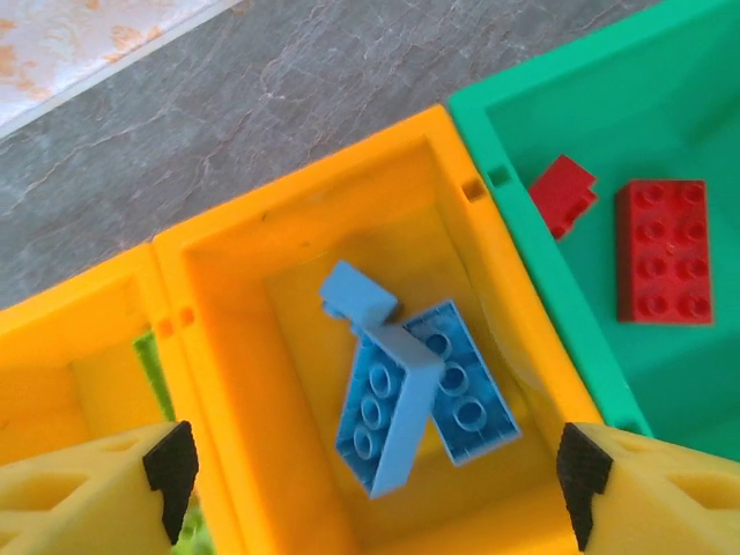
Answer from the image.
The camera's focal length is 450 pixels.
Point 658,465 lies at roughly 7.1 centimeters from the camera.
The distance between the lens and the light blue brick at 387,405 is 18.4 centimeters.
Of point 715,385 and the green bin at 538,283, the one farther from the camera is point 715,385.
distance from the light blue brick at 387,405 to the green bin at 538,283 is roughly 7.9 centimeters
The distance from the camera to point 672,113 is 21.3 centimeters.
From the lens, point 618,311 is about 20.9 centimeters away.
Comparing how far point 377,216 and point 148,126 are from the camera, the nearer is point 377,216.
